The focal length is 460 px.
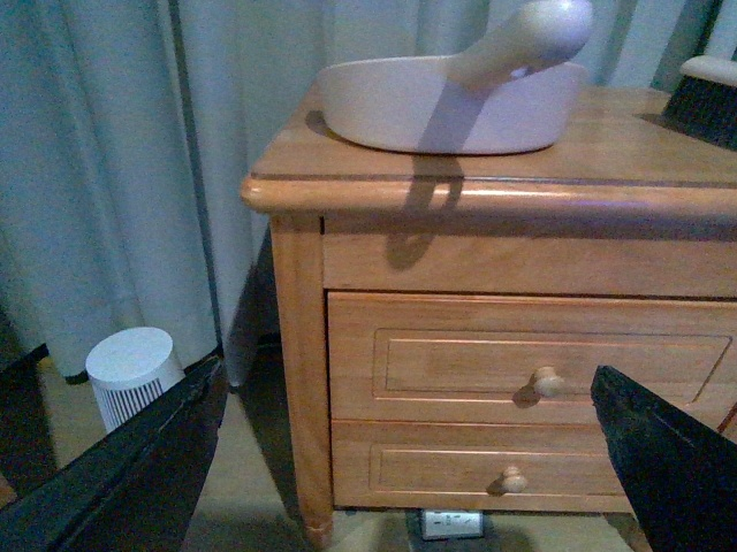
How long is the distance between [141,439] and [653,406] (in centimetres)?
8.9

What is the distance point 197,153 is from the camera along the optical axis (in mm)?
652

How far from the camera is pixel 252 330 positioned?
0.794m

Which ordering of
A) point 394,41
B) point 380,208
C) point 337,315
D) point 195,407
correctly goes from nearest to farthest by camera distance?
1. point 195,407
2. point 380,208
3. point 337,315
4. point 394,41

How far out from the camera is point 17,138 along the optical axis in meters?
0.573

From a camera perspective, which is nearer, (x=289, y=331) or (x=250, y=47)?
(x=289, y=331)

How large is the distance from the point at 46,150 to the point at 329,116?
45.3 centimetres

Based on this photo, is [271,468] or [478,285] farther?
[271,468]

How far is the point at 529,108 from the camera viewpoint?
311mm

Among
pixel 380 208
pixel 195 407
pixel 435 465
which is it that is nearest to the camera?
pixel 195 407

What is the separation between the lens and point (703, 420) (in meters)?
0.417

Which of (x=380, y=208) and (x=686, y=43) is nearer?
(x=380, y=208)

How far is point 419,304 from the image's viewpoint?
35.3cm

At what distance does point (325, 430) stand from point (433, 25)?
489 millimetres

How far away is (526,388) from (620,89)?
502 millimetres

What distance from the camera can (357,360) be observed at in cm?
38.9

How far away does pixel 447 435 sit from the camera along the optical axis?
0.445 metres

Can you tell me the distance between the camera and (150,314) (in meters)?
0.733

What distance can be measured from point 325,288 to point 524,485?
1.062 ft

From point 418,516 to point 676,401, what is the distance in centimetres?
35.2

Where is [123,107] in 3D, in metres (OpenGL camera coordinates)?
(-0.306, 0.219, -0.571)

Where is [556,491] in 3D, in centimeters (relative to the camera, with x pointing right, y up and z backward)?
(20.9, -23.2, -50.3)

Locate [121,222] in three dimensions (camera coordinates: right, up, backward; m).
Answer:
(-0.358, 0.087, -0.664)
